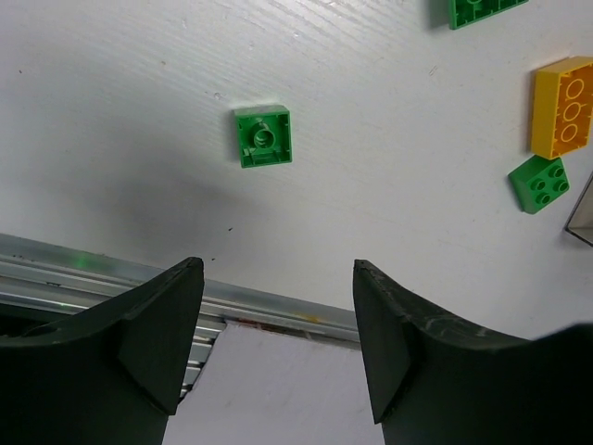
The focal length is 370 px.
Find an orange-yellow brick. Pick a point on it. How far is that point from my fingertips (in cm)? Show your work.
Where the fingertips would meet: pixel (276, 267), depth ~ 14.9 cm
Orange-yellow brick: pixel (562, 106), depth ~ 25.4 cm
Ahead = object depth - fingertip depth = 25.4 - 14.9 = 10.5 cm
Right of the fingertips ~ 19.8 cm
Down from the fingertips ~ -10.1 cm
Total distance = sqrt(ahead**2 + right**2 + down**2) = sqrt(10.5**2 + 19.8**2 + (-10.1)**2) = 24.6 cm
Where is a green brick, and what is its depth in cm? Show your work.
Pixel: (540, 181)
Edge pixels: (529, 159), (550, 202)
Apparent span = sqrt((550 - 529)**2 + (202 - 159)**2) = 48 px
True span ~ 3.9 cm
Distance = focal length * true span / apparent span = 370 * 3.9 / 48 = 30.1 cm
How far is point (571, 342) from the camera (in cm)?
3.8
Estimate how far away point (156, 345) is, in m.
0.10
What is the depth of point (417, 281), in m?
0.33
